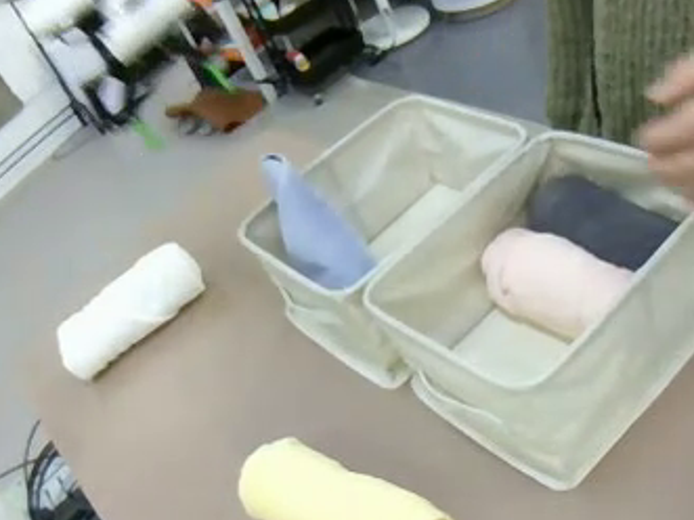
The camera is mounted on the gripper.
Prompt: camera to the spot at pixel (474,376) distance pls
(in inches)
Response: 22.3

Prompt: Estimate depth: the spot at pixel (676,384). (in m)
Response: 0.638

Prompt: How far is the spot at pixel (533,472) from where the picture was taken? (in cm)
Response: 62.6

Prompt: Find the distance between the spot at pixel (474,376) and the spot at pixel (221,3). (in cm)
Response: 299.1

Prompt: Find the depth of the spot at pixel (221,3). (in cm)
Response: 321.4

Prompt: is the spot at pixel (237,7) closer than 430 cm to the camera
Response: Yes

